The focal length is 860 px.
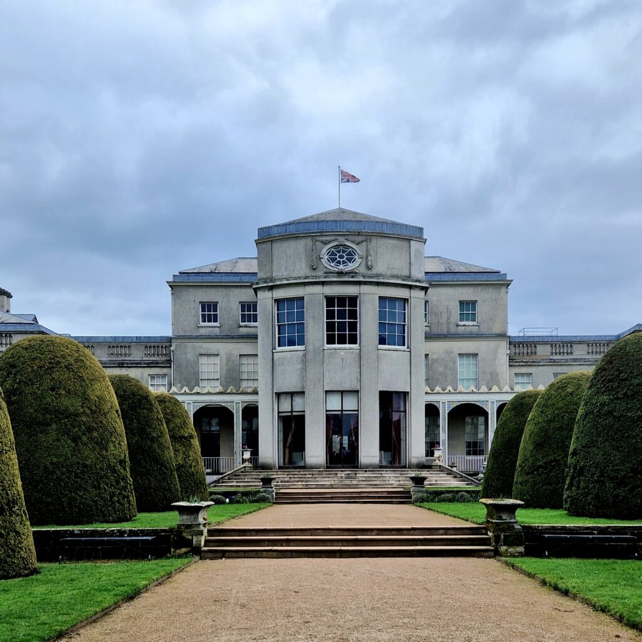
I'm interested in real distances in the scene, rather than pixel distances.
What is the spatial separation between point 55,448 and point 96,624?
814 centimetres

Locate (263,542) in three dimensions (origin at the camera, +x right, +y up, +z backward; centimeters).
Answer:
(-110, -422, -1642)

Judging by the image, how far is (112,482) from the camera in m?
18.0

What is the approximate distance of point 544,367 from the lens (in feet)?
155

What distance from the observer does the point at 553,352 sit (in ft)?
156

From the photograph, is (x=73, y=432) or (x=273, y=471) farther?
(x=273, y=471)

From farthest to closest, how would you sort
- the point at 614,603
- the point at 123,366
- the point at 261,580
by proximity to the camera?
1. the point at 123,366
2. the point at 261,580
3. the point at 614,603

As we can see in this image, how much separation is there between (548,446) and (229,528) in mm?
9054

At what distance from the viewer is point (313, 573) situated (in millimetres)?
13484

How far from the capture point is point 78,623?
31.5ft

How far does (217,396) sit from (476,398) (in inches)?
484

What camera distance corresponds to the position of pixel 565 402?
2252 centimetres

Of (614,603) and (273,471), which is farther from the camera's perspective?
(273,471)

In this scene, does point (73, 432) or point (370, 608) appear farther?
point (73, 432)

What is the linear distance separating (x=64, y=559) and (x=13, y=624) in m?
5.42

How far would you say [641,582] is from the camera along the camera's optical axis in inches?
466

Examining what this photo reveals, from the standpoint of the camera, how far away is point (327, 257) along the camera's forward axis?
3734cm

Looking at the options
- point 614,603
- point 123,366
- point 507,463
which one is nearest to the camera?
point 614,603

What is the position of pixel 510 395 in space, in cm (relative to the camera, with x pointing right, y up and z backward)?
(892, -352, -4041)

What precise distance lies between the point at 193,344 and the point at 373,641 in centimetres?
3858

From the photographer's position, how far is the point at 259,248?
127 feet

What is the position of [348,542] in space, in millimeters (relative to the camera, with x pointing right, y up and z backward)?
(533, -4219, -16406)

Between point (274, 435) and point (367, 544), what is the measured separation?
2097cm
